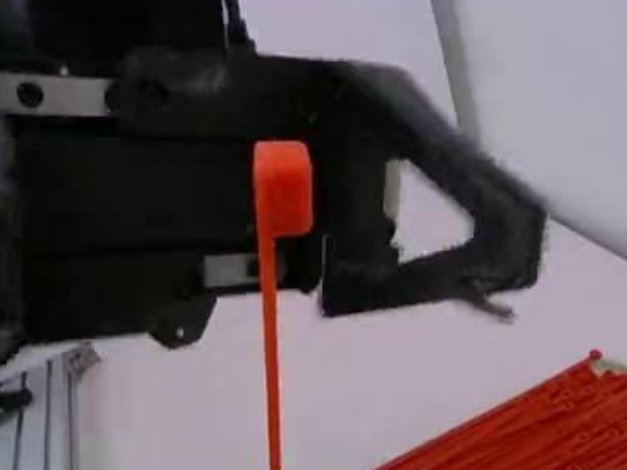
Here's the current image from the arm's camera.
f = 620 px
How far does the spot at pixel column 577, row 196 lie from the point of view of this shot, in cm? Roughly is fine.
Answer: 78 centimeters
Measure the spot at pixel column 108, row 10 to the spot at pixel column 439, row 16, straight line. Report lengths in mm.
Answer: 777 millimeters
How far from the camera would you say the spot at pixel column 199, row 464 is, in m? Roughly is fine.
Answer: 0.63 meters
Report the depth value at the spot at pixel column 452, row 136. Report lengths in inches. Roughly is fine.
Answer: 5 inches
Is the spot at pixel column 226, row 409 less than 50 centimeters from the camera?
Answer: no
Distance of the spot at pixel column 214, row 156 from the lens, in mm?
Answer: 157 millimeters
